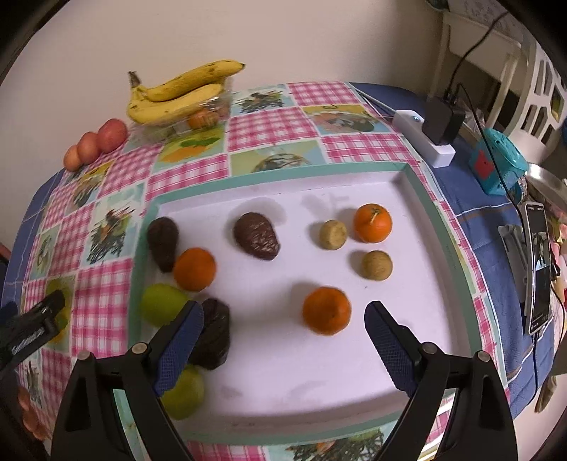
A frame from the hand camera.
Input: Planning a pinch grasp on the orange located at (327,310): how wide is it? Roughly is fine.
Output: 0.04 m
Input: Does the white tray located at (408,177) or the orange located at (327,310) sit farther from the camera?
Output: The white tray
